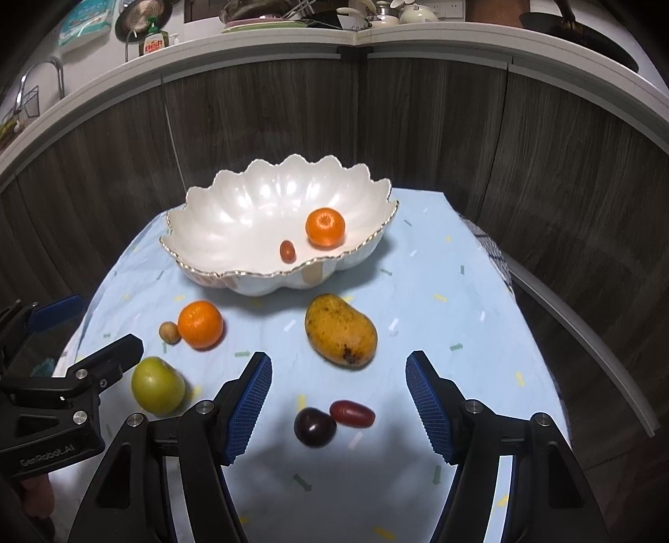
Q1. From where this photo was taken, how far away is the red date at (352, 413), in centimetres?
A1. 16.3

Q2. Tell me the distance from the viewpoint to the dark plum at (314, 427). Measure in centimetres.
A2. 15.1

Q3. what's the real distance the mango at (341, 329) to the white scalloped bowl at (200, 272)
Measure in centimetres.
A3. 12.9

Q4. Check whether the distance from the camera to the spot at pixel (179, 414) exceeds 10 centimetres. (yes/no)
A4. Yes.

